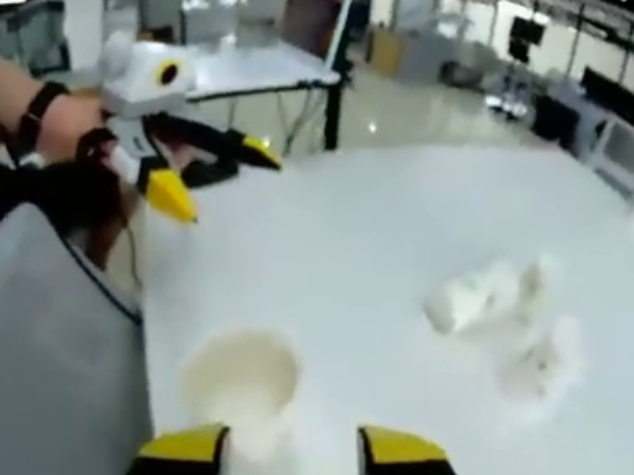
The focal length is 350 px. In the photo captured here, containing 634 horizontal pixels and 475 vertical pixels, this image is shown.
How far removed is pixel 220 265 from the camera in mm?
400

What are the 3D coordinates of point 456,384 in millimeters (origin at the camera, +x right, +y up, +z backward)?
(135, -136, -295)

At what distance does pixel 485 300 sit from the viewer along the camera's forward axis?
1.040 feet

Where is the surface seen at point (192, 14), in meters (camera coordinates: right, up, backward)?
(-1.896, 3.699, -4.618)

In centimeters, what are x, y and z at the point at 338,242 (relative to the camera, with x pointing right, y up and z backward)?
(2.8, -0.6, -45.1)

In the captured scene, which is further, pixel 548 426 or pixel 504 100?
pixel 504 100

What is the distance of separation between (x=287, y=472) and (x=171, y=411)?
0.364 ft

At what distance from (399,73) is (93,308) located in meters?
5.219

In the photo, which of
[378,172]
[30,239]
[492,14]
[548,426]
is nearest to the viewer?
[30,239]

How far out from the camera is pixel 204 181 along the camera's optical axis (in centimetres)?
54.6

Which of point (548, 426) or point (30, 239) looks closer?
point (30, 239)

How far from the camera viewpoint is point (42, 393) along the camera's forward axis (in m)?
0.178

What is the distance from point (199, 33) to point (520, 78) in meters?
4.859

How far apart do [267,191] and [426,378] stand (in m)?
0.362

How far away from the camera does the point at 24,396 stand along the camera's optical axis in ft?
0.525

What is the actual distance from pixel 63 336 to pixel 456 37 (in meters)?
5.587

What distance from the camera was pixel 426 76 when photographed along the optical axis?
15.098 ft

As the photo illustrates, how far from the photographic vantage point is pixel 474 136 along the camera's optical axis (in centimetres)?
333.2

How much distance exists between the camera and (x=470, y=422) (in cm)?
26.2

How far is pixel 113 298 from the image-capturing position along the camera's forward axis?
303 millimetres

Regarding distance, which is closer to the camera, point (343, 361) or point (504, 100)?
point (343, 361)

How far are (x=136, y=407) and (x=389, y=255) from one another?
0.337m

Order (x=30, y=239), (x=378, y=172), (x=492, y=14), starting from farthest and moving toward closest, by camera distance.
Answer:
(x=492, y=14) > (x=378, y=172) > (x=30, y=239)
